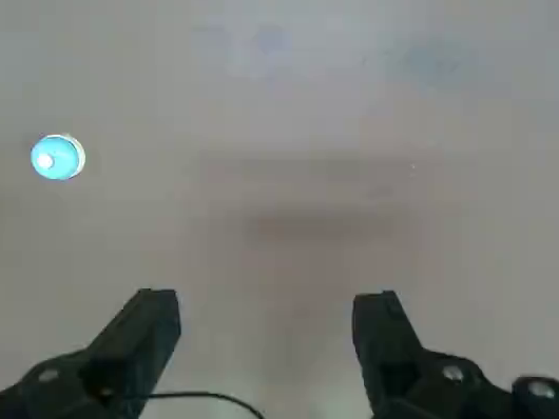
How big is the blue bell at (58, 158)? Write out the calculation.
Actual size ≈ 6.0 cm
Opposite edges: (58, 135), (58, 179)
Size in pixels = 179 − 135 = 44 px
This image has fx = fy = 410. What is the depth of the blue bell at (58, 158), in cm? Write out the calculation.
Depth = focal length × actual size / size in pixels = 410 × 6.0 / 44 = 55.9 cm
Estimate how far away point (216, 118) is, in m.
0.558
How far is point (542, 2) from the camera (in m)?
0.523
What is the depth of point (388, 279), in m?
0.610
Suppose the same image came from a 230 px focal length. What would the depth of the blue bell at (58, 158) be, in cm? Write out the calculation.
Depth = focal length × actual size / size in pixels = 230 × 6.0 / 44 = 31.4 cm
